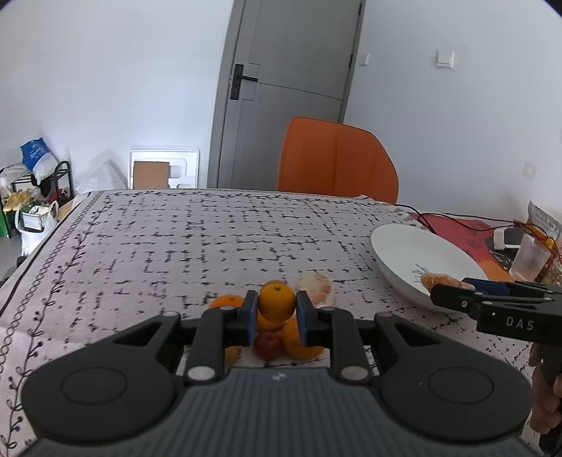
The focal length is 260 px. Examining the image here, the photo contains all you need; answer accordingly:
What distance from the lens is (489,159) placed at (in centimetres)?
71.2

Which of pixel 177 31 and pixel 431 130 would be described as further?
pixel 177 31

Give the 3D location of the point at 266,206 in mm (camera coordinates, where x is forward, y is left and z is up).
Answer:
(468, 23, 50)

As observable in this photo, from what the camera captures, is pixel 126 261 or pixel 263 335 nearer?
pixel 263 335

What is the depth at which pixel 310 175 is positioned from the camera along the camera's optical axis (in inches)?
30.32

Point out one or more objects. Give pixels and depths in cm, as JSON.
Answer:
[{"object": "red fruit", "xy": [268, 345], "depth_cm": 19.6}, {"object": "table", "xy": [211, 239], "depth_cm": 33.9}, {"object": "slice", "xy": [441, 281], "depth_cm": 18.8}, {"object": "small orange", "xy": [276, 303], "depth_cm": 13.3}]

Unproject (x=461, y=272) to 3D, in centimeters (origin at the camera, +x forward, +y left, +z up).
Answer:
(34.1, -29.1, -6.0)

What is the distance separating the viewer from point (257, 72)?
140.0 centimetres

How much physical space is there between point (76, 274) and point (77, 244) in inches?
2.61

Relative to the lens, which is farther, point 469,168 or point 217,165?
point 217,165

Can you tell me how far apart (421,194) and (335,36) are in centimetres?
122.8

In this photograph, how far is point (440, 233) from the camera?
1.756 feet

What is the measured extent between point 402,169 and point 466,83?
0.571 metres

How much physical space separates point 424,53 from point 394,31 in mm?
328

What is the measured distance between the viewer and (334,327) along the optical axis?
8.7 cm

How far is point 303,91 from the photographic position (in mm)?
1535

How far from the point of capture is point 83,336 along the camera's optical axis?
16.7 centimetres

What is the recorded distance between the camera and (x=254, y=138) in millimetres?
1614
